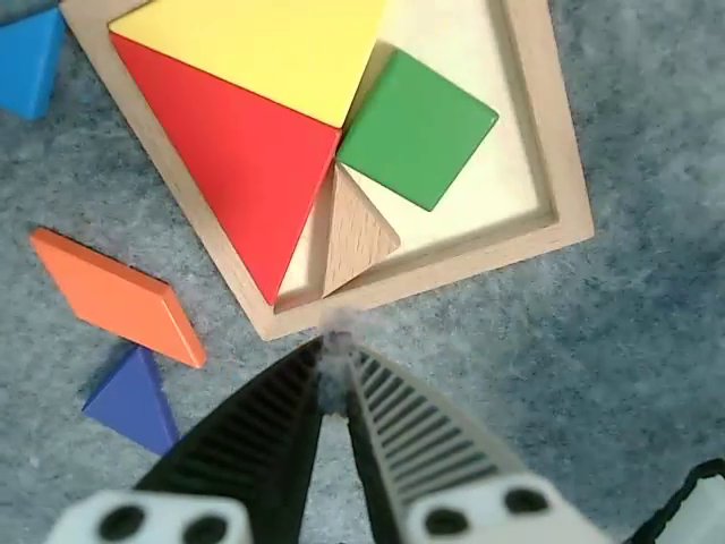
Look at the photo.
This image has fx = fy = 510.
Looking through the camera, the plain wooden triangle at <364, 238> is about 6.7 inches away.
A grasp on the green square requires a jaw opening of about 1.4 inches.
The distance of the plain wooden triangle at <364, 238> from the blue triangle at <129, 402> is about 4.9 inches.
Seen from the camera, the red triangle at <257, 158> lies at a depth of 6.2 inches.
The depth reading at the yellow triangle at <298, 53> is 5.6 inches.
